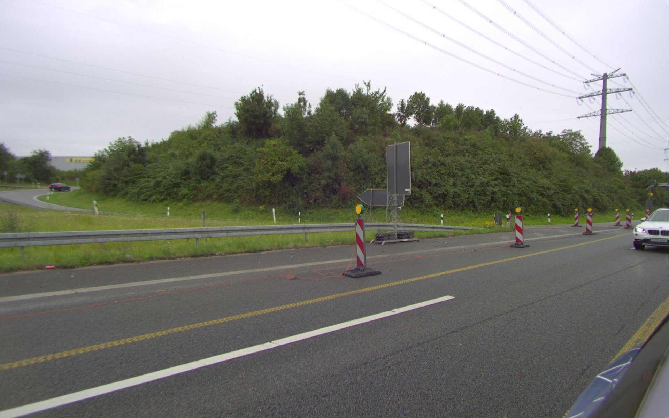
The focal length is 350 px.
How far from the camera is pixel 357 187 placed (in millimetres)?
33173

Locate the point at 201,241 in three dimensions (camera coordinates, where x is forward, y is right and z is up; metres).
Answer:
(11.20, -4.17, -1.15)

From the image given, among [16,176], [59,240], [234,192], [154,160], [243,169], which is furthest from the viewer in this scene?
[16,176]

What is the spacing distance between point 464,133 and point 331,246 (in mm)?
45939

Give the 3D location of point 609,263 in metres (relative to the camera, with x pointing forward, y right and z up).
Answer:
(9.16, 7.41, -1.49)

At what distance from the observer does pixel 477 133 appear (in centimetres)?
5396

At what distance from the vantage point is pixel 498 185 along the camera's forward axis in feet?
126

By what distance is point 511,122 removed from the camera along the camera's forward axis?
67.1 m

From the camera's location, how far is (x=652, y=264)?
9.09m

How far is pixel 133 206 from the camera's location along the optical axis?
3615cm

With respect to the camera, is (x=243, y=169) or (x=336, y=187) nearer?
(x=336, y=187)

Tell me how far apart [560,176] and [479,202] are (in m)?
19.5

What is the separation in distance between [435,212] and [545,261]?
2426 centimetres

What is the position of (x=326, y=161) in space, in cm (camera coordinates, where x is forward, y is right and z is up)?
(3415, -38, 412)

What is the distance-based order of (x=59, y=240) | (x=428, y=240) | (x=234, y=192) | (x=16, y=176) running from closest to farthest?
(x=59, y=240), (x=428, y=240), (x=234, y=192), (x=16, y=176)

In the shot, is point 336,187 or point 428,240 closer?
point 428,240

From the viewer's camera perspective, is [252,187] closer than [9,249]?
No

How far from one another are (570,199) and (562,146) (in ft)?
72.7

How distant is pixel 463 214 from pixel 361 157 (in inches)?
449

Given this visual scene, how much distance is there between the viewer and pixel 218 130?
4727 centimetres

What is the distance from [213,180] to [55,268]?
96.8 feet

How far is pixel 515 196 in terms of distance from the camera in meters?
38.1

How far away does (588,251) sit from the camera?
11.7 m
